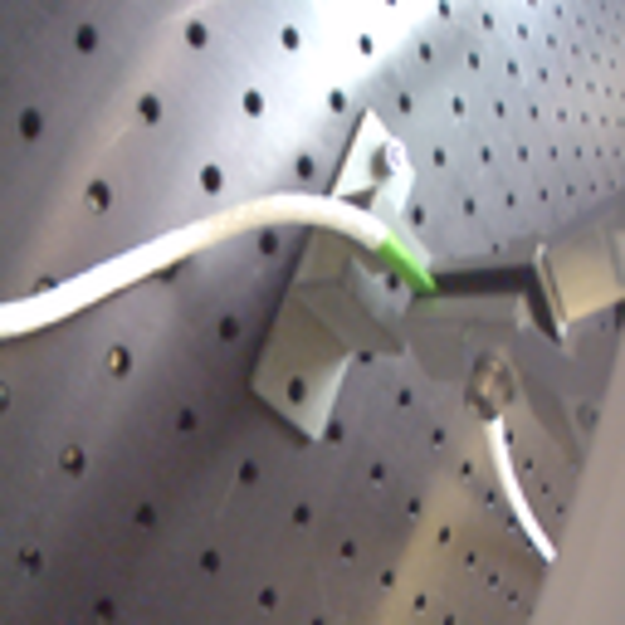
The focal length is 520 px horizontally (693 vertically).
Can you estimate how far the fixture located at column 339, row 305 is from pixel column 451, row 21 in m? 0.129 m.
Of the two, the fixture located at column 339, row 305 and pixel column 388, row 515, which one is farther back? Pixel column 388, row 515.
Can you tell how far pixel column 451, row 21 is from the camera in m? 0.216 m.
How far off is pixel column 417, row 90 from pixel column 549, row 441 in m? 0.166 m.
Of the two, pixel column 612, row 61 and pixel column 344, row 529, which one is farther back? Pixel column 612, row 61.
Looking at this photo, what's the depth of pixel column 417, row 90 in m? 0.202 m.
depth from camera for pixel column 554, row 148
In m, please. 0.272 m.
